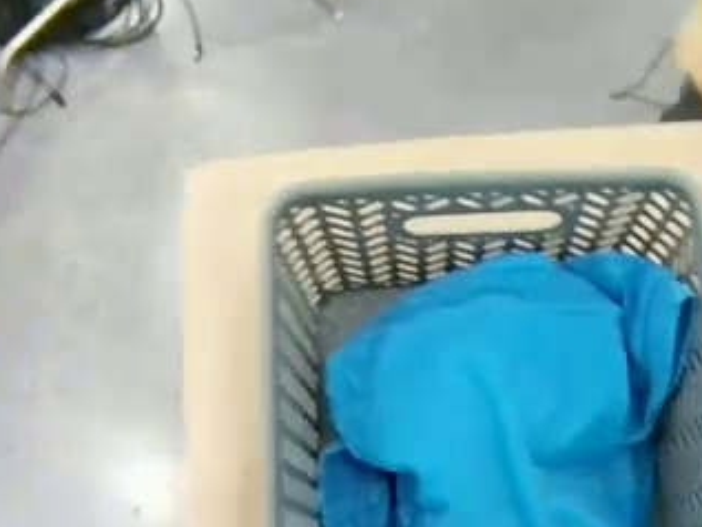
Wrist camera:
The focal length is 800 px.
Input: Ranking the point at (1, 477) and the point at (255, 96) by distance from the camera, which comes out farther?
Output: the point at (255, 96)
Input: What is the distance between the camera and the point at (481, 100)? (in m)
Output: 1.5 metres
Input: I'm trying to figure out if the point at (667, 23) or the point at (379, 455) is closer to the camera. Which?
Output: the point at (379, 455)
